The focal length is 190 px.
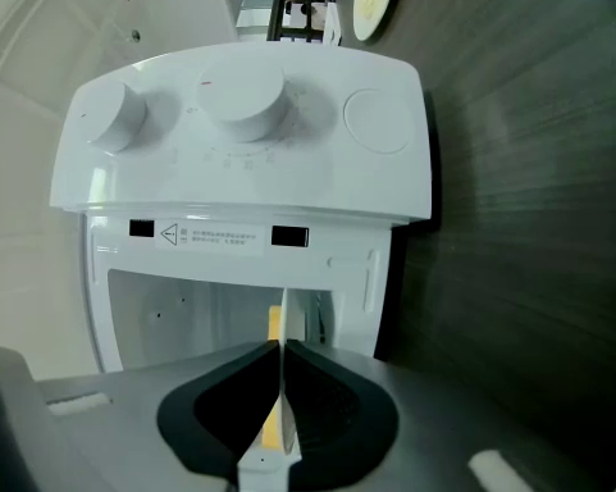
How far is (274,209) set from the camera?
0.092m

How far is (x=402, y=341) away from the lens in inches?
5.10

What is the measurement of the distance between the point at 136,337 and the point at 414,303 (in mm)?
241

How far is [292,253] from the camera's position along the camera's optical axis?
4.60 inches

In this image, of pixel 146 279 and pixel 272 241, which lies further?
pixel 146 279

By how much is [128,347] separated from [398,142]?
0.253 metres

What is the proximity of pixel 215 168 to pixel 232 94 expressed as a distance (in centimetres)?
3.2

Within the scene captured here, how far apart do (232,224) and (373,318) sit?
0.366 feet

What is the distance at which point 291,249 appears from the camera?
11.7 cm

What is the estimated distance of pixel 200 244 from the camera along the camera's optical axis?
0.110 meters

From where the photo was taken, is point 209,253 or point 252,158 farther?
point 209,253

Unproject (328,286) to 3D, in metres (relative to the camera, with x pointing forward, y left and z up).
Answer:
(0.121, -0.013, -0.025)

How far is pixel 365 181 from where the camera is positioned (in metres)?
0.086

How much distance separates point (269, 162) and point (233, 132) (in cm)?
2.0

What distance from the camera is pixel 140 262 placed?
10.6cm

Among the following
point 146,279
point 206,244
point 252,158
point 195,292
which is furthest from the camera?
point 195,292

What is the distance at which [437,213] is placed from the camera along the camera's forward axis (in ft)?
0.358

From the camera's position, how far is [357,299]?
0.407 feet

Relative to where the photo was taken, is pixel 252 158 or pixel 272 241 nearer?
pixel 252 158

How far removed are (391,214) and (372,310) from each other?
69 mm

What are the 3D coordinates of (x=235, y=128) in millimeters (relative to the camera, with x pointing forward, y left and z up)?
(67, 28, 47)

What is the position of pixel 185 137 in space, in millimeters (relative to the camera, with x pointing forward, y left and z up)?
(74, 57, 52)

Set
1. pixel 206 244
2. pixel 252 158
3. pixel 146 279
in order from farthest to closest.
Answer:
pixel 146 279
pixel 206 244
pixel 252 158
